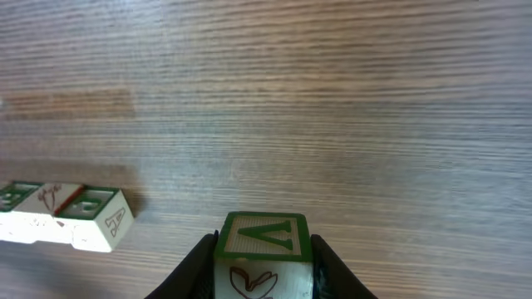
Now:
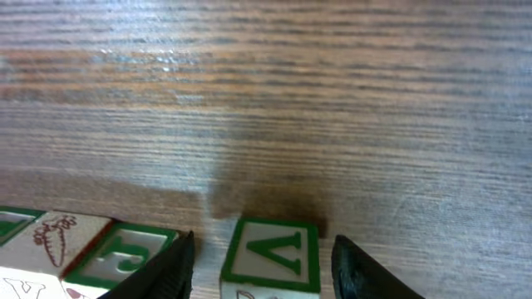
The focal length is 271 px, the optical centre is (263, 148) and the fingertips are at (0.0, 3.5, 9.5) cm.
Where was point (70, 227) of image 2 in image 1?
[58, 191]
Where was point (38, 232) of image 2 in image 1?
[40, 194]
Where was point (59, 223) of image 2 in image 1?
[52, 188]
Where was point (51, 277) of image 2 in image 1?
[48, 216]
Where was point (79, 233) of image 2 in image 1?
[63, 193]
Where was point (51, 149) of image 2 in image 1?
[39, 146]
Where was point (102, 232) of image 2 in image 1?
[76, 192]
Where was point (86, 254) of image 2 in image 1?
[66, 203]
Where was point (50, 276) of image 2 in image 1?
[47, 215]
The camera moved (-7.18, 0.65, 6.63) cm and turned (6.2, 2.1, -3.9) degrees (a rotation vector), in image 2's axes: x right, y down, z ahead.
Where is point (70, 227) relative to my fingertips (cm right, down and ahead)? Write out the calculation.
Match in image 1: (58, 191)
Lens distortion: small, but the parallax is too slight for a reliable depth
Depth: about 10.7 cm
Right of the camera = (x - centre x) * depth / focal length = (70 - 263) * 10.7 / 271 = -7.6 cm
Down from the camera = (y - centre y) * depth / focal length = (227 - 148) * 10.7 / 271 = 3.1 cm
Offset = (right, down, depth) - fingertips = (-7.6, 3.1, 10.7) - (0.0, 3.5, 9.5) = (-7.6, -0.4, 1.2) cm
Between the fingers? no
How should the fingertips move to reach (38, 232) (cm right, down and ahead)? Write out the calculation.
Match in image 1: (40, 194)
Lens distortion: small, but the parallax is too slight for a reliable depth
Depth: about 10.5 cm
Right of the camera = (x - centre x) * depth / focal length = (38 - 263) * 10.5 / 271 = -8.7 cm
Down from the camera = (y - centre y) * depth / focal length = (232 - 148) * 10.5 / 271 = 3.3 cm
Offset = (right, down, depth) - fingertips = (-8.7, 3.3, 10.5) - (0.0, 3.5, 9.5) = (-8.7, -0.2, 1.0) cm
Between the fingers? no
